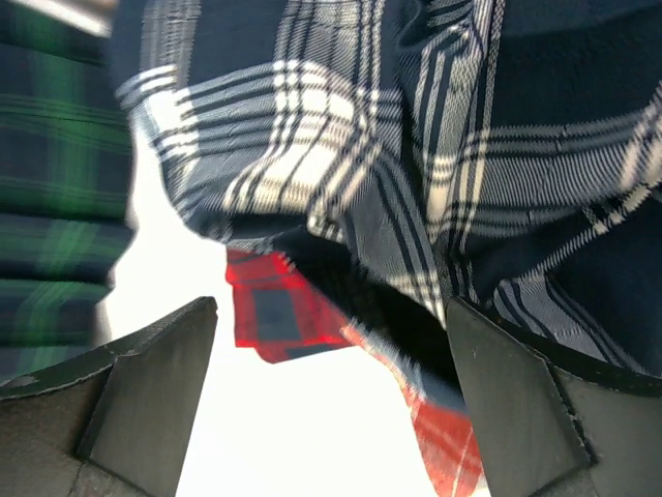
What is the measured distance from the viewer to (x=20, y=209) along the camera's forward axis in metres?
0.367

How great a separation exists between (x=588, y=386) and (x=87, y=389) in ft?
0.287

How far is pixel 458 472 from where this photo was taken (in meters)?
0.250

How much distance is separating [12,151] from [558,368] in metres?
0.441

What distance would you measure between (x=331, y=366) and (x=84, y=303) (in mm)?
304

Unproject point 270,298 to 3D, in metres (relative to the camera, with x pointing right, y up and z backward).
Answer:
(-0.049, -0.035, -0.309)

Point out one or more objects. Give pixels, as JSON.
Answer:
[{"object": "navy-and-white checked cloth", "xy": [341, 135]}]

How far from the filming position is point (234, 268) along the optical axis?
0.317 metres

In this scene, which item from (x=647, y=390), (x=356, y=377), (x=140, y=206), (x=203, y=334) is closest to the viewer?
(x=647, y=390)

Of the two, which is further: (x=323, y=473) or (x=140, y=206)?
(x=140, y=206)

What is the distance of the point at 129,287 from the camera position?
1.494 ft

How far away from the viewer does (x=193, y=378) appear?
0.125 m

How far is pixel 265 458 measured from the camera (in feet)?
1.234

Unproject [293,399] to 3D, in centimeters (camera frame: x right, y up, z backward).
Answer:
(-3.7, -13.0, -35.9)

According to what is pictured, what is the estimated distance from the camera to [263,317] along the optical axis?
0.319 m

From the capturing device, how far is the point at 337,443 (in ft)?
1.115

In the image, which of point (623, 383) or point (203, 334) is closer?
point (623, 383)
